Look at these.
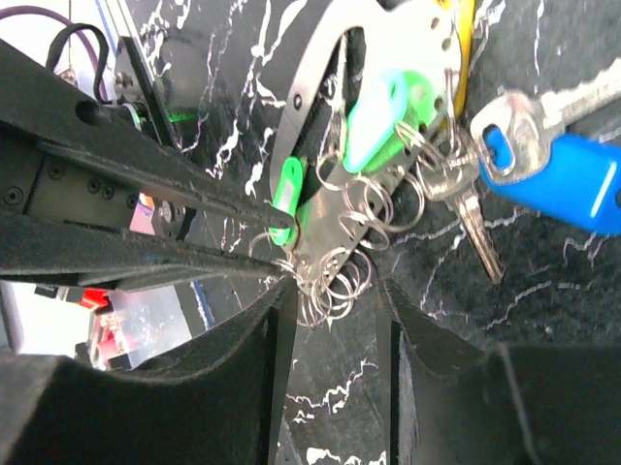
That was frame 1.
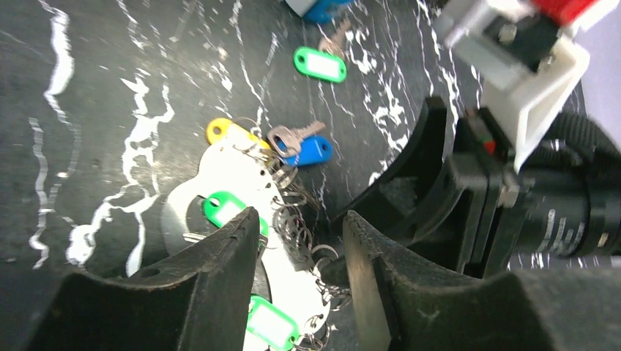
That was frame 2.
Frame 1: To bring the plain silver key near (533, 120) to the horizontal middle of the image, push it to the left.
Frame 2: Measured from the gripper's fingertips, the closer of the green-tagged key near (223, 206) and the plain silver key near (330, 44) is the green-tagged key.
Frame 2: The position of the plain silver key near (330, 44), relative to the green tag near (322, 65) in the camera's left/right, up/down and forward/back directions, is 0.3 inches to the right, 0.9 inches up and 0.5 inches forward.
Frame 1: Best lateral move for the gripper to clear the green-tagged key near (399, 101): left.
